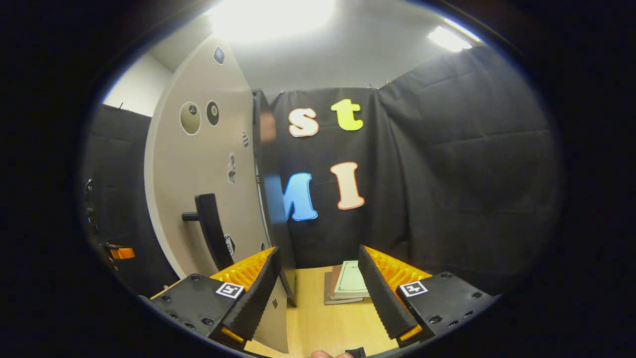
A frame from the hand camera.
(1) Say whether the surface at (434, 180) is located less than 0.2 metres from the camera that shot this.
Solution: no
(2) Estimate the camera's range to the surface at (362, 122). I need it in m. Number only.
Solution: 0.671
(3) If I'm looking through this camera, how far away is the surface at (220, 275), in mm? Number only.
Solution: 77
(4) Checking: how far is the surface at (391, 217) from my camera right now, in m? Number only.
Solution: 0.627
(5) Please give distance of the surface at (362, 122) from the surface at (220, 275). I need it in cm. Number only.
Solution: 76.3
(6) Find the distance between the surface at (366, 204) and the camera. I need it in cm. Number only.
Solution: 65.2
